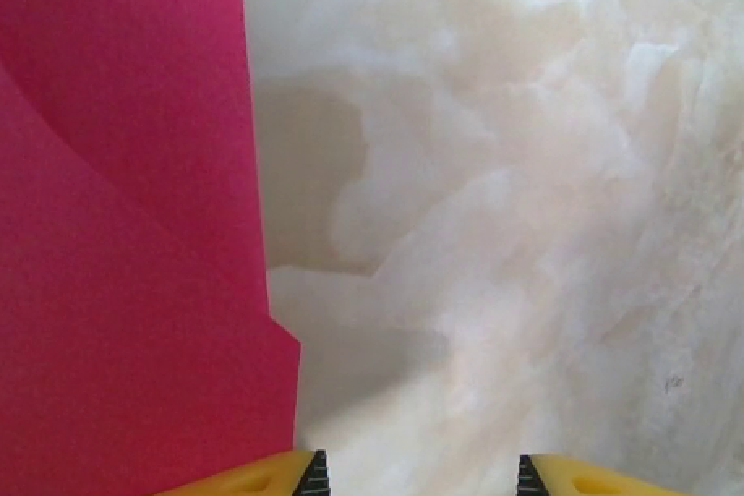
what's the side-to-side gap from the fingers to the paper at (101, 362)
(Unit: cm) Left by 3.3 centimeters
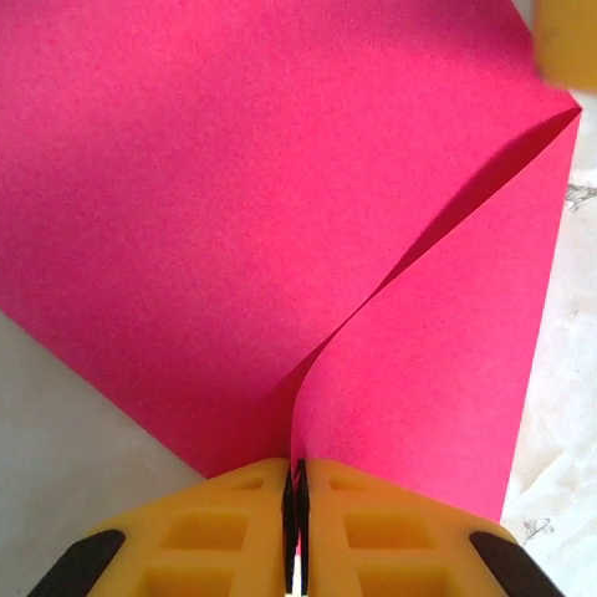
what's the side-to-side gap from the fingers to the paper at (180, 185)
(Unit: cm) Left by 1.8 centimeters
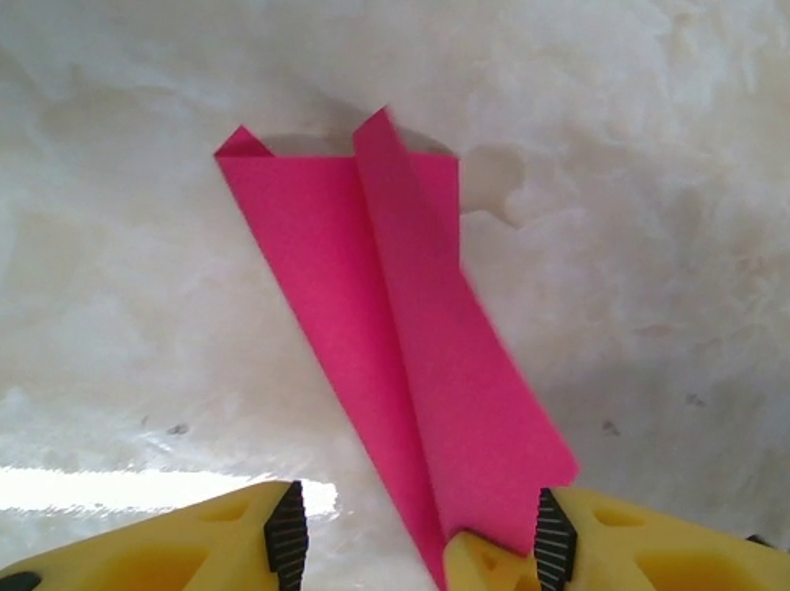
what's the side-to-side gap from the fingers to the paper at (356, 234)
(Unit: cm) Left by 2.1 centimeters
